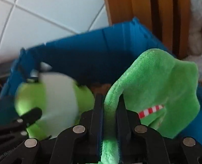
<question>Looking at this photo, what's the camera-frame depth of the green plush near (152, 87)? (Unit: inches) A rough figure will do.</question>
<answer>6 inches</answer>
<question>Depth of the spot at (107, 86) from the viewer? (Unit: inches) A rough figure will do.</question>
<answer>21 inches</answer>
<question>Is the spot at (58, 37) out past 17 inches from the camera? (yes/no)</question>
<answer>yes</answer>
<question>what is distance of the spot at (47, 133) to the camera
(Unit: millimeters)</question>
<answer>230 millimeters</answer>
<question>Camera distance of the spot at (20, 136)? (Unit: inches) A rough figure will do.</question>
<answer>5 inches</answer>
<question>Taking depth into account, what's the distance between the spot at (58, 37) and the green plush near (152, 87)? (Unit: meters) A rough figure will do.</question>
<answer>0.70 meters</answer>
